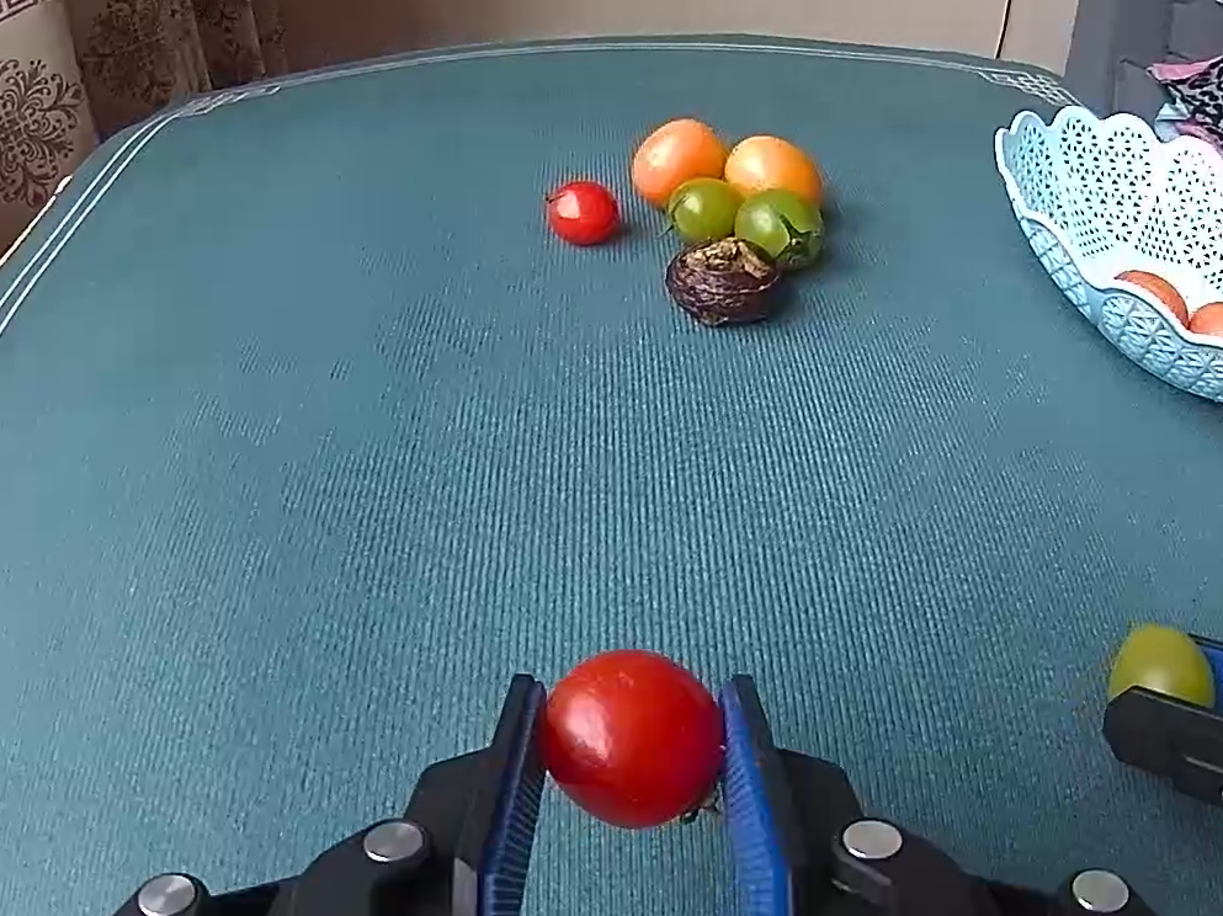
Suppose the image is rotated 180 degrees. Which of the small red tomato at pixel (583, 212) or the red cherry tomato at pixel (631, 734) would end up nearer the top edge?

the red cherry tomato

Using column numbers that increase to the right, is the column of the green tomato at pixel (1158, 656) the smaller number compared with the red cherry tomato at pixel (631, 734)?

no

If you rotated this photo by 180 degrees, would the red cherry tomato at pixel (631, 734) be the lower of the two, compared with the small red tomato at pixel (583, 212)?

no

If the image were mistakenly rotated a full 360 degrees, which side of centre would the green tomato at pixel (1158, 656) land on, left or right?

right

